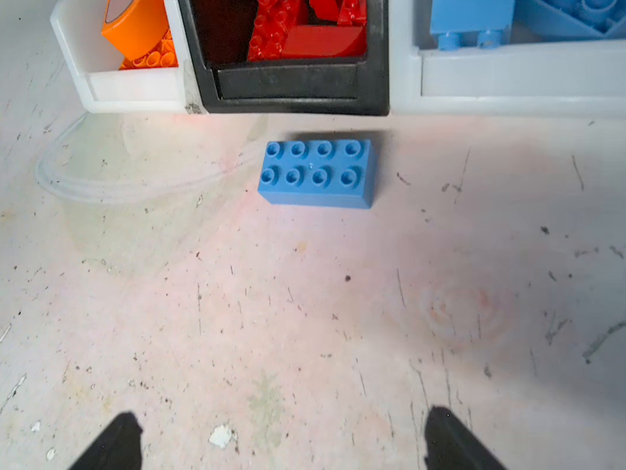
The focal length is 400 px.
In gripper-forward terms, how far away is the light blue brick at x=475, y=5 from the tips?
A. 58 millimetres
B. 259 millimetres
C. 27 millimetres
D. 123 millimetres
D.
From the hand camera, give the light blue brick at x=475, y=5's vertical offset from the gripper centerline.
A. 82 millimetres down
B. 82 millimetres up
B.
The gripper needs to line up with the light blue brick at x=475, y=5; what side-to-side move does that take?
A. 85 millimetres right
B. 85 millimetres left
A.
